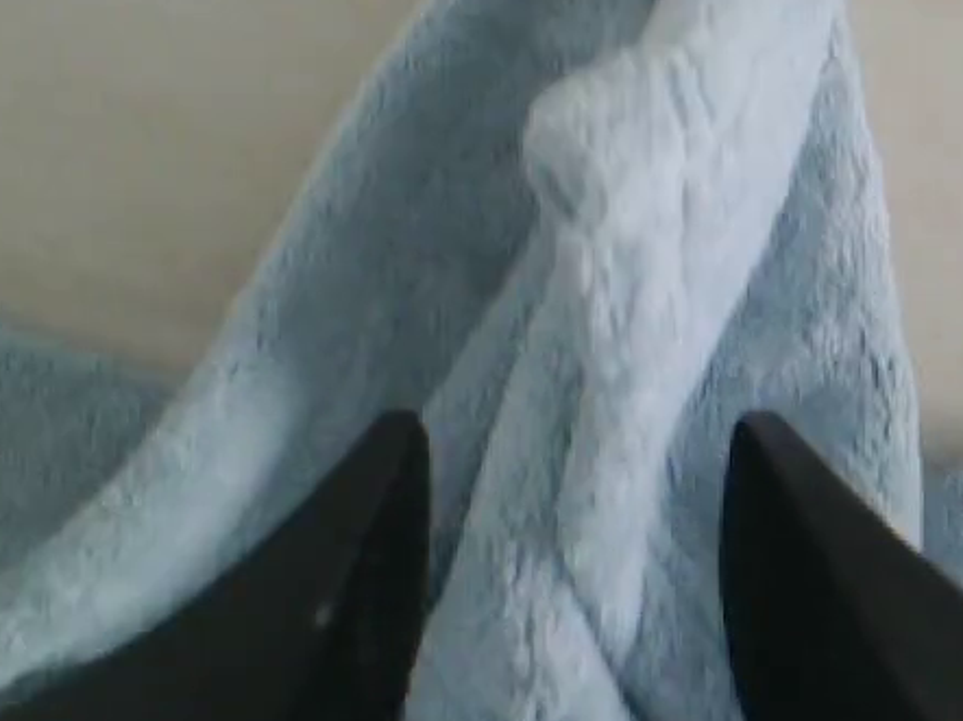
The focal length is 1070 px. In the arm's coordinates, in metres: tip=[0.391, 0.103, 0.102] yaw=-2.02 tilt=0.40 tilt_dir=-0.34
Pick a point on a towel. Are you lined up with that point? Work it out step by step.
Towel: pixel (515, 221)
Going straight down, the gripper lands at: (595, 428)
Error right in the image ≈ -0.018 m
Error up in the image ≈ 0.032 m
Image right, in the arm's axes = (cos(yaw), sin(yaw)) = (cos(-2.02), sin(-2.02)) = (-0.434, -0.901)
Image up, in the arm's axes = (-sin(yaw), cos(yaw)) = (0.901, -0.434)
Move = error right × image right + error up × image up = -0.018 × (-0.434, -0.901) + 0.032 × (0.901, -0.434) = (0.037, 0.002) m
New position = tip + move = (0.391, 0.103) + (0.037, 0.002) = (0.428, 0.105) m
Length of the move = √(0.037² + 0.002²) = 0.037 m
Lined up (within 0.02 m)? 0.037 ≥ 0.02, so no
